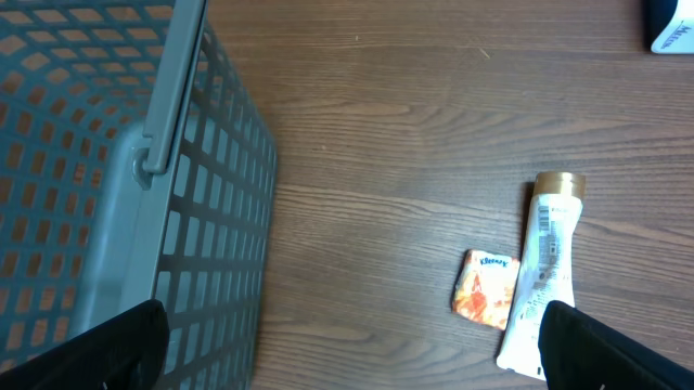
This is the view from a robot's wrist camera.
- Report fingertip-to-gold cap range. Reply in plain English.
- About 34.5 cm from the gold cap.
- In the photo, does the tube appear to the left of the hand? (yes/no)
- No.
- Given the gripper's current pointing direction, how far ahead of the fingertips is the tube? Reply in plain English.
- Still 20.6 cm.
